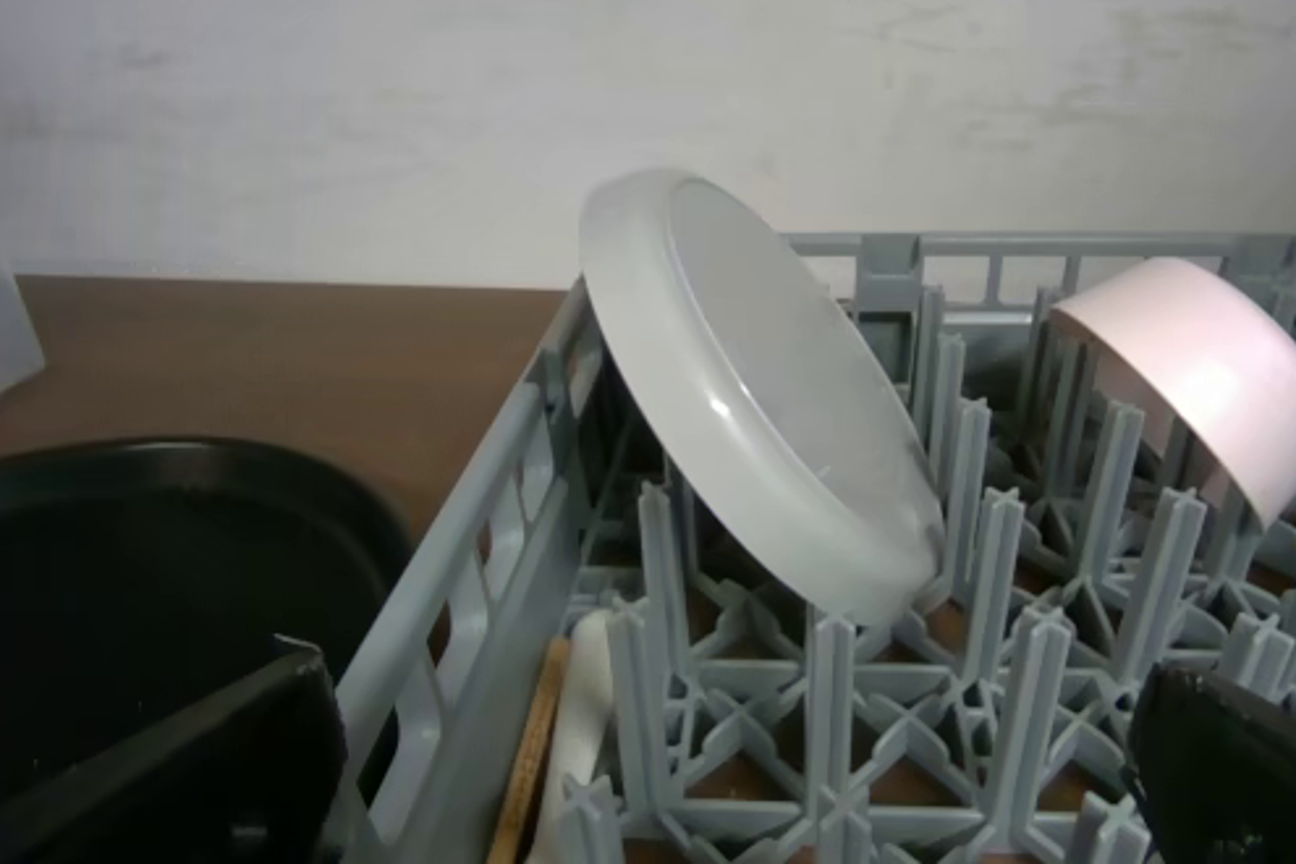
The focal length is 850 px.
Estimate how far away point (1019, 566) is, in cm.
35.2
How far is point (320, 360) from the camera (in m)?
0.562
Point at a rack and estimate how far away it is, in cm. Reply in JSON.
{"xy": [467, 587], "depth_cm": 24.8}
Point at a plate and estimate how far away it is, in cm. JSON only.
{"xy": [760, 394], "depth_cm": 24.2}
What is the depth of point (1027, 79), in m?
0.542
